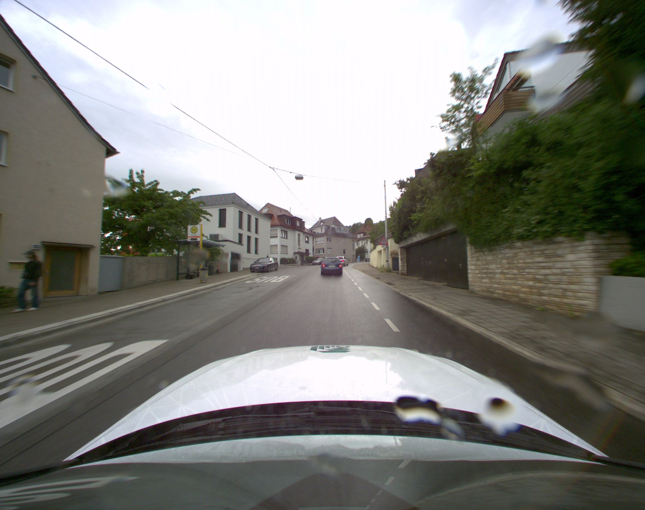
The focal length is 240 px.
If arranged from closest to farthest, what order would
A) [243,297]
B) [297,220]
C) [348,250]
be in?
[243,297], [297,220], [348,250]

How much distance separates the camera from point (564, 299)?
545 centimetres

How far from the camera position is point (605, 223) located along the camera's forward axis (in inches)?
191

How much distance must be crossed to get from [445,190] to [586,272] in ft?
18.0

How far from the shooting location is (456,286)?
11073 millimetres

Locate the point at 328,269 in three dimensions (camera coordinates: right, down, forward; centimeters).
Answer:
(10, 120, 1816)

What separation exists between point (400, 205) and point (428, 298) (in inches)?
334

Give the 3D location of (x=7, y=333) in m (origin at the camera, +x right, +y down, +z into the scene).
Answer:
(-6.46, 1.59, 4.88)

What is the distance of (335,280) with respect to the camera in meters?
14.9

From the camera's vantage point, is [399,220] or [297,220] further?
[297,220]

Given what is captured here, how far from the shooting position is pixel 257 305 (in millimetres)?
7518

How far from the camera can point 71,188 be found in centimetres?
1028

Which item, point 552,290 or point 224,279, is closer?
point 552,290

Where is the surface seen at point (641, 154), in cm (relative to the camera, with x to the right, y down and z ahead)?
(556, -173, 427)

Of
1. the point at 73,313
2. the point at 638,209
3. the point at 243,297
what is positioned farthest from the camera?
the point at 243,297

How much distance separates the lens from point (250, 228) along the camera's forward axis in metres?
33.5

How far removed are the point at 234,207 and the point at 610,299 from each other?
3079 cm

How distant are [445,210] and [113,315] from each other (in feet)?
37.6

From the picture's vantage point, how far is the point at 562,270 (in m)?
5.49

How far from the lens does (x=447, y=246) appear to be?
11888mm

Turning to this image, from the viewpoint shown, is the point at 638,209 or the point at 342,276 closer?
the point at 638,209

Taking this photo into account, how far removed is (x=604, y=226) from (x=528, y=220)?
1.41 meters

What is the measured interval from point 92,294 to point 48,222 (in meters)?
3.29
